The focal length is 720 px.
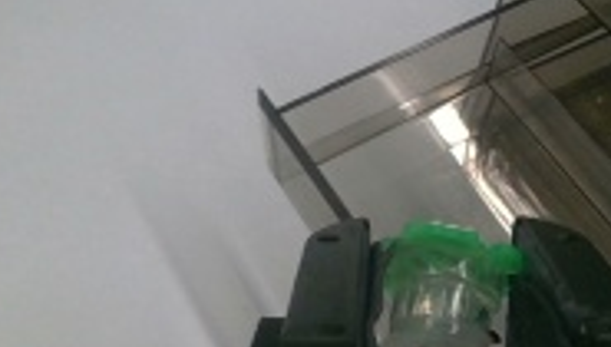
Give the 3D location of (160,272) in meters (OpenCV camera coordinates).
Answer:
(-0.040, 0.028, 0.202)

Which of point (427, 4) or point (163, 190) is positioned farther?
point (427, 4)

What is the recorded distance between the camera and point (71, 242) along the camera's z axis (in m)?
0.21

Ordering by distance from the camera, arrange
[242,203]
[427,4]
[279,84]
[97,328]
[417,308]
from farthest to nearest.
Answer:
[427,4]
[279,84]
[242,203]
[97,328]
[417,308]

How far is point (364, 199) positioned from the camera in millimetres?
218

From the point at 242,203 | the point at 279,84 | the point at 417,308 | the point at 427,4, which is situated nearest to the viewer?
the point at 417,308

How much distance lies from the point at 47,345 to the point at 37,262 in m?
0.03

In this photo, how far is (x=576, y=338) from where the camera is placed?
67 mm

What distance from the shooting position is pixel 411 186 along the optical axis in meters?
0.22

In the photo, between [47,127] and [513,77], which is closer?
[513,77]

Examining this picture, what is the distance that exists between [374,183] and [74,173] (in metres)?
0.09

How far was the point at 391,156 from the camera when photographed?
0.23 m

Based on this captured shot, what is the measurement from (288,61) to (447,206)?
7.6cm

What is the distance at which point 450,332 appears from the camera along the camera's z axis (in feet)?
0.25

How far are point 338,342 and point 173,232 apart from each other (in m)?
0.15

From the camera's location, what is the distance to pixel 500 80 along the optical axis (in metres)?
0.20

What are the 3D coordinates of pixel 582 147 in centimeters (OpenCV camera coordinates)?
(7.3, -0.7, 18.4)

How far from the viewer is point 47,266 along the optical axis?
0.664ft

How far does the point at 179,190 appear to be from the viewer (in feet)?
0.72

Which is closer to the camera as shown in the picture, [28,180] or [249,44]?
[28,180]

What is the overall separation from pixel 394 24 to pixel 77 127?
4.48 inches

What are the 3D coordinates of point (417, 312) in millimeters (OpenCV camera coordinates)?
(12, 15, 77)

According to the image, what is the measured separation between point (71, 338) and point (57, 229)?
0.03m
